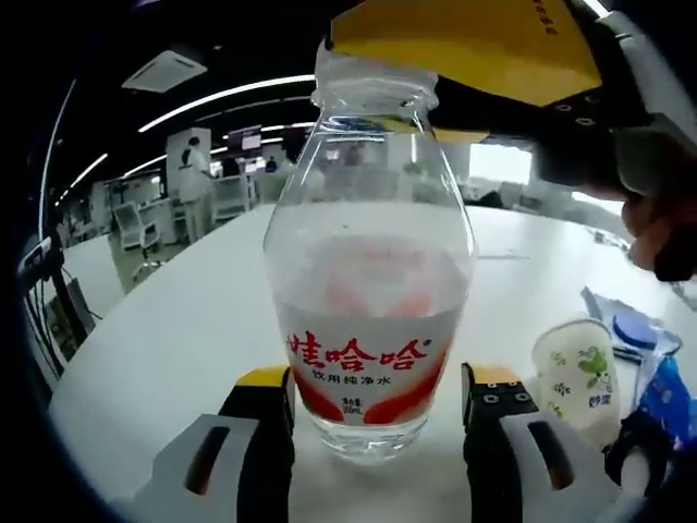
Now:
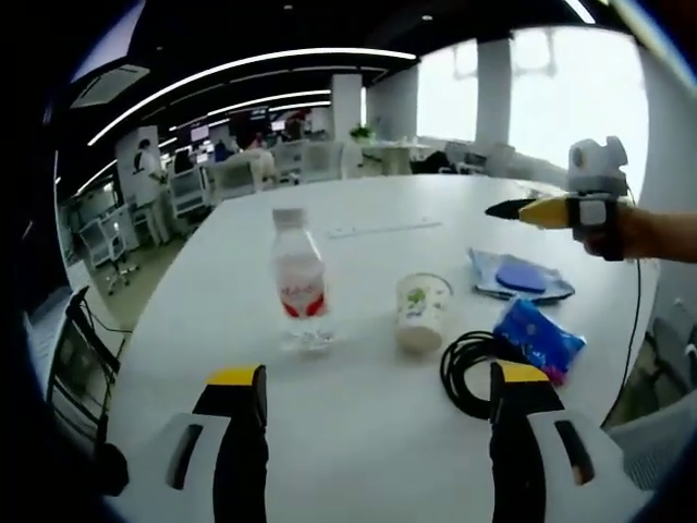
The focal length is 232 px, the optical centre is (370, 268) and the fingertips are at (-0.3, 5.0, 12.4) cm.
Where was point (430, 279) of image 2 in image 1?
[600, 331]
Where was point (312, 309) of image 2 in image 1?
[386, 414]
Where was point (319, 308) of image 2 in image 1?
[411, 408]
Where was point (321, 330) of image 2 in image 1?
[387, 438]
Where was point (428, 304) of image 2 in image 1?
[612, 381]
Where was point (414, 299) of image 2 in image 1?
[593, 368]
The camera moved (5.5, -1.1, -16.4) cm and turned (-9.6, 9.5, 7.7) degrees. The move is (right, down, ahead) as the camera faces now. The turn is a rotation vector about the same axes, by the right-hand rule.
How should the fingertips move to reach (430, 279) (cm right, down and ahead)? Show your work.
In image 1: (600, 331)
Lens distortion: too large to triangulate
Depth ≈ 28.3 cm
Right of the camera ≈ 7.5 cm
Down from the camera ≈ 1.3 cm
From the fingertips = (right, down, depth) - fingertips = (7.5, 1.3, 28.3) - (-0.3, 5.0, 12.4) = (7.8, -3.7, 15.9) cm
Between the fingers? no
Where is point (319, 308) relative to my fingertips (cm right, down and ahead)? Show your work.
In image 1: (411, 408)
Lens distortion: noticeable, but triangulation still works here
Without the rotation = (411, 408) rotated by (9.6, -9.5, -7.7) degrees = (385, 354)
Parallax in x = 385 - 319 = 66 px
Pixels from centre = 385 - 370 = 15 px
Depth = (focal length × move right - pixels from centre × move ahead) / parallax = (232 × 5.5 - 15 × (-16.4)) / 66 = (1276 - (-246)) / 66 = 1522 / 66 = 23.1 cm
Right of the camera ≈ -5.3 cm
Down from the camera ≈ 4.1 cm
From the fingertips = (right, down, depth) - fingertips = (-5.3, 4.1, 23.1) - (-0.3, 5.0, 12.4) = (-5.0, -0.9, 10.7) cm
Between the fingers? no
